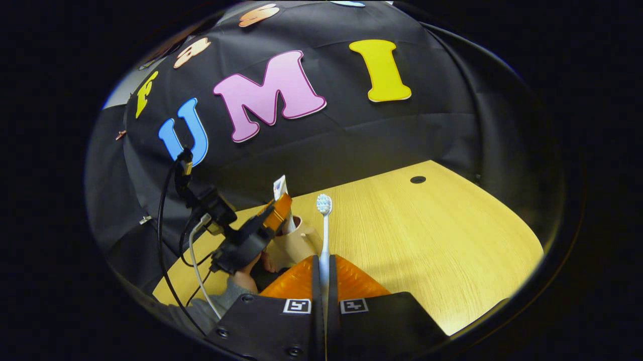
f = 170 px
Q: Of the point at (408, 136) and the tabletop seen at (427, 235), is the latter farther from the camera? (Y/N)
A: N.
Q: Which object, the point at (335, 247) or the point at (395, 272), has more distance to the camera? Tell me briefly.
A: The point at (335, 247) is deeper.
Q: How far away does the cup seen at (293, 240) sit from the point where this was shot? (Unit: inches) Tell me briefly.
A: The cup seen at (293, 240) sits about 11.0 inches away.
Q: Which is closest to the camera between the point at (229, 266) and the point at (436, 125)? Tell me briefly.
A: the point at (229, 266)
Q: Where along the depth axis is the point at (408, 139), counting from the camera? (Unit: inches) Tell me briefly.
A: The camera is 18.9 inches from the point at (408, 139).
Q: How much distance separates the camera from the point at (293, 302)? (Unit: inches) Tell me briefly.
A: 2.4 inches, roughly.
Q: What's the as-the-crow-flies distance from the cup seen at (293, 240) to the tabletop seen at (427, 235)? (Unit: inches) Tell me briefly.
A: It comes to 10.0 inches.
